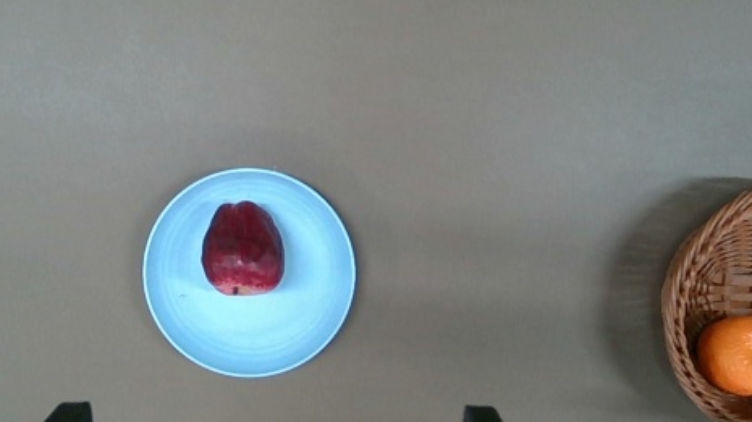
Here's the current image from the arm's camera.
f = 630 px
To slip past the dark red apple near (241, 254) without contact, should the gripper travel along the right or left part of the frame? right
With x growing to the right, is centre_x minus the dark red apple's x less than zero? no
